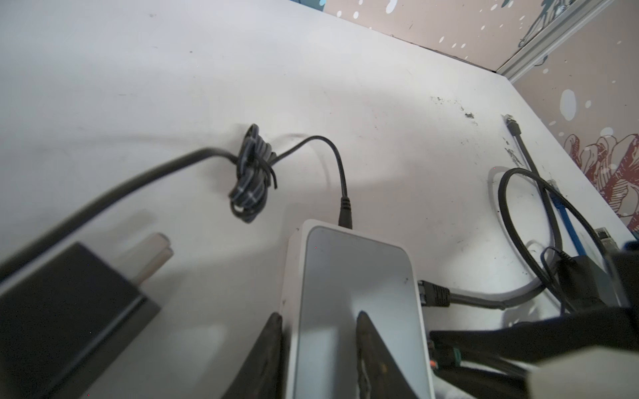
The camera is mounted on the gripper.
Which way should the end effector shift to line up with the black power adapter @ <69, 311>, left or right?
left
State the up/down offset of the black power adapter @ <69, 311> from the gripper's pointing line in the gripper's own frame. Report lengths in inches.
up by 1.5 inches
